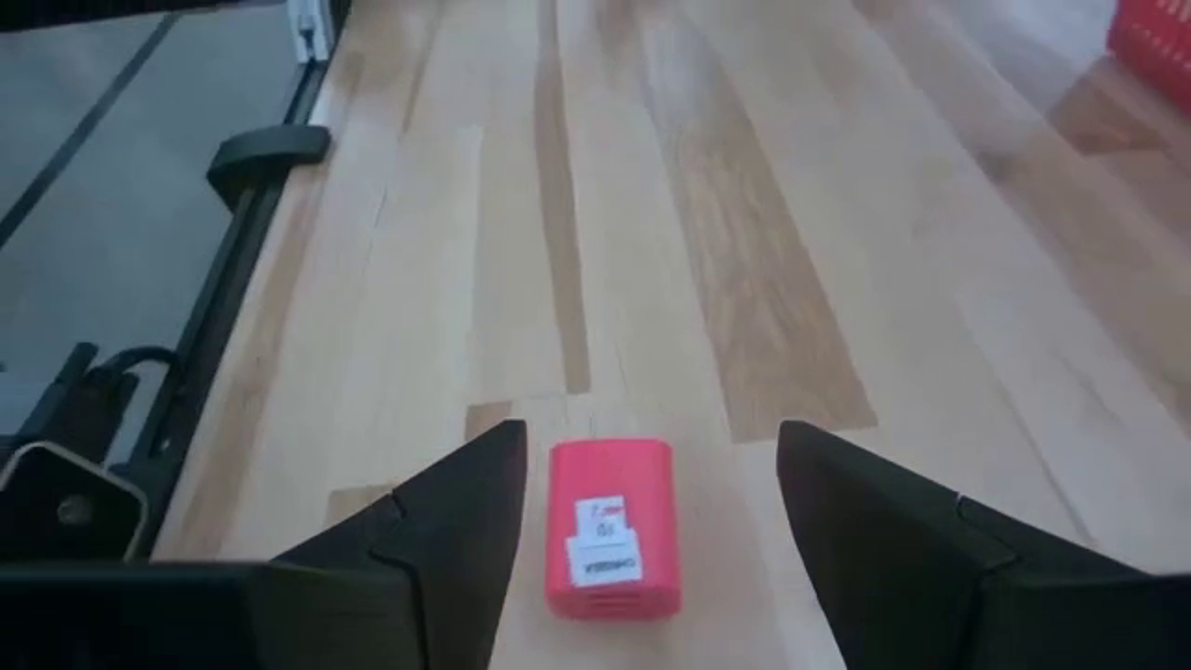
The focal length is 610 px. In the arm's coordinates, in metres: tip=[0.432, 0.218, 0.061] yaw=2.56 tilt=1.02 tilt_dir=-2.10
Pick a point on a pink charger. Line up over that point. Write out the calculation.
Pink charger: at (615, 574)
Spot straight below the gripper: (655, 529)
Gap right in the image ≈ -0.010 m
Gap up in the image ≈ -0.011 m
Image right, in the arm's axes = (cos(yaw), sin(yaw)) = (cos(2.56), sin(2.56)) = (-0.836, 0.549)
Image up, in the arm's axes = (-sin(yaw), cos(yaw)) = (-0.549, -0.836)
Move = gap right × image right + gap up × image up = -0.010 × (-0.836, 0.549) + (-0.011) × (-0.549, -0.836) = (0.014, 0.004) m
Target = tip + move = (0.432, 0.218) + (0.014, 0.004) = (0.446, 0.222) m
Length of the move = √(0.014² + 0.004²) = 0.015 m
Already lined up (within 0.02 m)? 0.015 < 0.02, so yes
